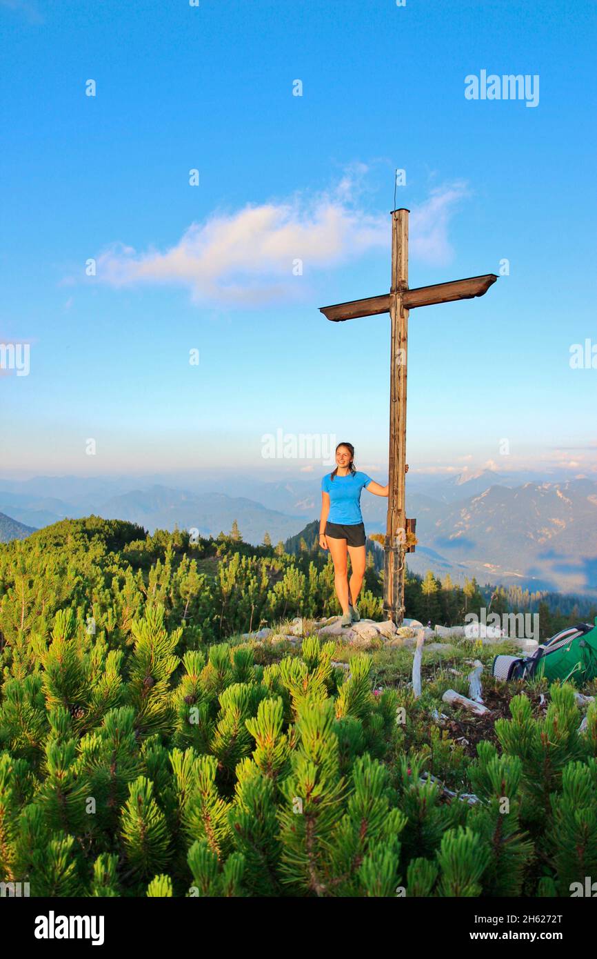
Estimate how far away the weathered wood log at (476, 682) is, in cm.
542.6
